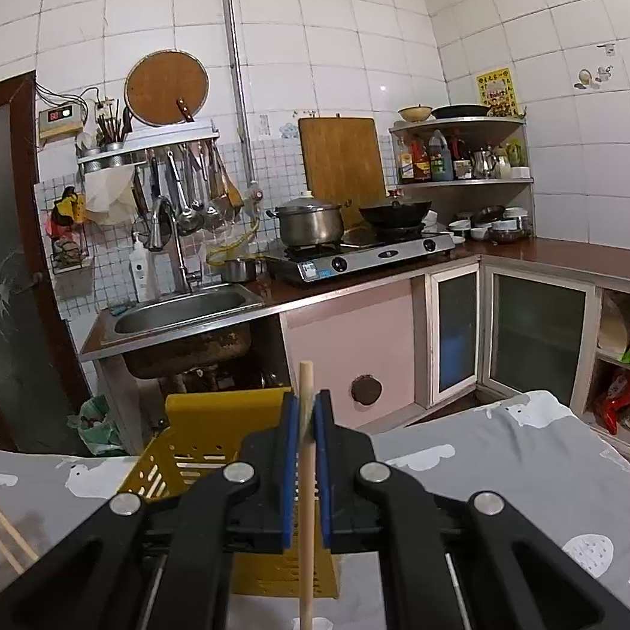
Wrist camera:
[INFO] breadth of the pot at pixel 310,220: 0.250 m.
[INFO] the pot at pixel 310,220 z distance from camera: 1.283 m.
